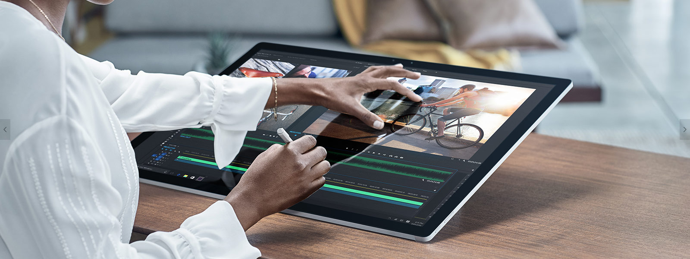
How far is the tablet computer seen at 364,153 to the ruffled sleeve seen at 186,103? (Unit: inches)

~12.3 in.

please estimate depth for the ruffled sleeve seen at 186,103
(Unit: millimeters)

~1602 mm.

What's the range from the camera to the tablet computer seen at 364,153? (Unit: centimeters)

~154.4 cm.

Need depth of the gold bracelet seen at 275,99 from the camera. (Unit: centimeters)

~163.8 cm.

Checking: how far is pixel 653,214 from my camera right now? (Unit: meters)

~1.491 m.

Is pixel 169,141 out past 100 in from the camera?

No.

